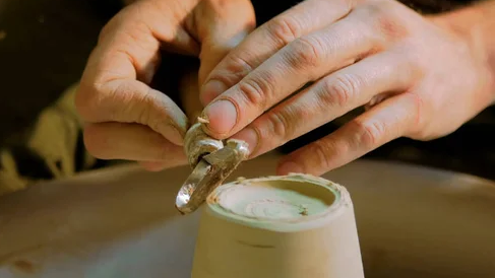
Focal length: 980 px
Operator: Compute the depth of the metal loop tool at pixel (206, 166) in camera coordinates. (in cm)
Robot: Depth: 55.1 centimeters.
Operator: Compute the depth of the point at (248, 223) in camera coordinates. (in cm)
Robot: Depth: 53.1 centimeters.
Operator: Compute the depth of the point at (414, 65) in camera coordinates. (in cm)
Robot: Depth: 62.6 centimeters.
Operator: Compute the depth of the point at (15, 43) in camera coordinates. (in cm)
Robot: Depth: 79.8 centimeters.
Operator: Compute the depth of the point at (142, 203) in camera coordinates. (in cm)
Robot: Depth: 72.1 centimeters.
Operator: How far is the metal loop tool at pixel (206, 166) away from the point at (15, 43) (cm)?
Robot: It comes to 31.2 centimeters.
